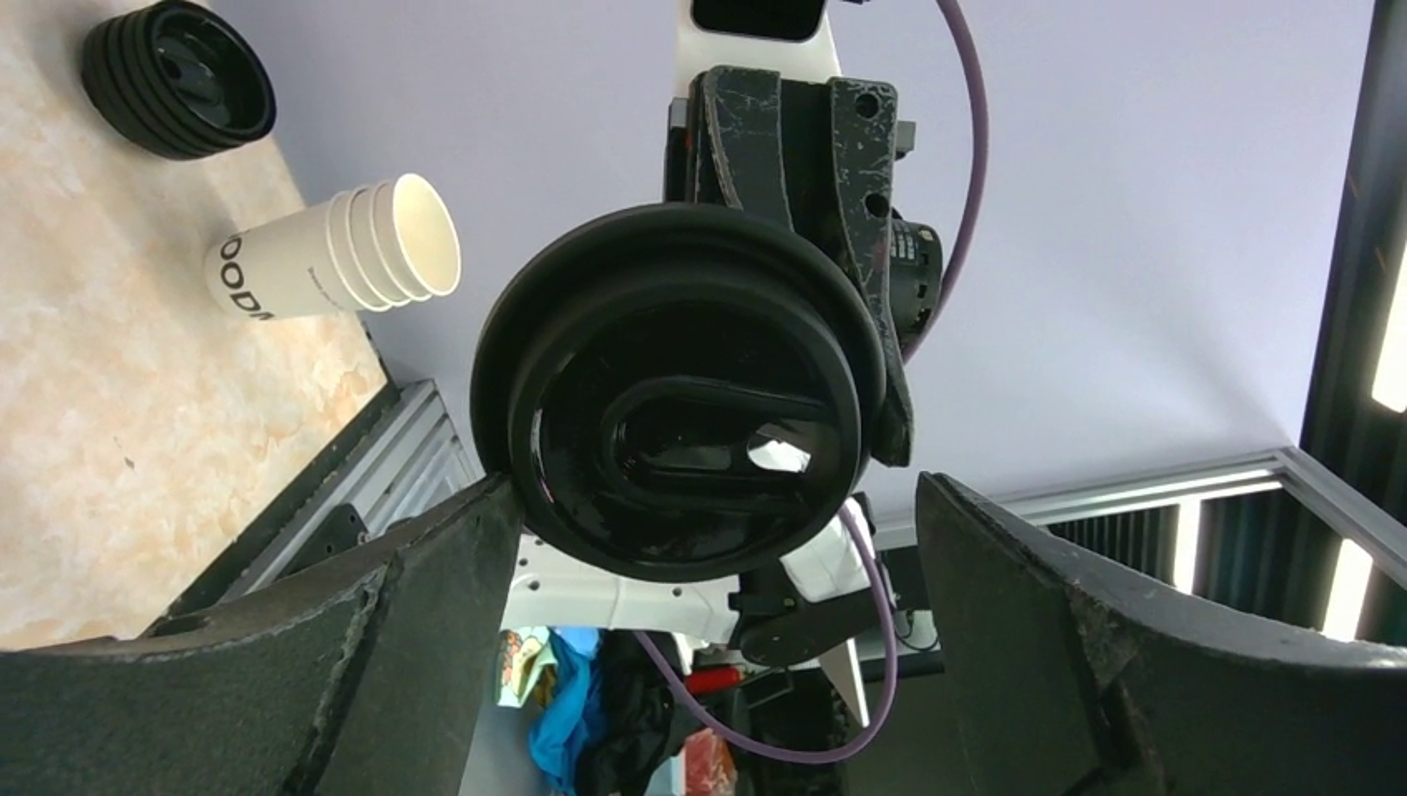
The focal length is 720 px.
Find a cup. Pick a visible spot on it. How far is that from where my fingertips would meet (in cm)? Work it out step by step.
Where the fingertips would meet: pixel (715, 491), depth ≈ 14.9 cm
Cup: pixel (412, 223), depth ≈ 52.2 cm
Forward = object depth − fingertip depth = 52.2 − 14.9 = 37.3 cm
Right of the fingertips ≈ -22.1 cm
Down from the fingertips ≈ -14.7 cm
Total distance = √(forward² + right² + down²) = √(37.3² + (-22.1)² + (-14.7)²) = 45.8 cm
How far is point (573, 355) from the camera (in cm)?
13.4
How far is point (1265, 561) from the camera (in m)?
2.718
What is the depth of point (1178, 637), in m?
0.066
